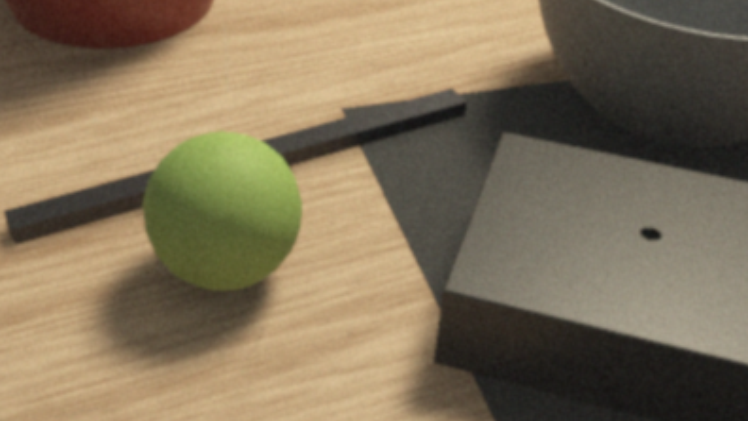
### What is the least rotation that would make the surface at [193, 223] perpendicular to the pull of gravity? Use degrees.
62

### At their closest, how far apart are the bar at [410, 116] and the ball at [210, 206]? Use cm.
1.8

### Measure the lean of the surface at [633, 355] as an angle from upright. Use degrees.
0

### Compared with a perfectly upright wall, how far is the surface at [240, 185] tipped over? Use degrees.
54

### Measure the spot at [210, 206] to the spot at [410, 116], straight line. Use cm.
10.8

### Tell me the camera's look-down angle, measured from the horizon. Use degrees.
39

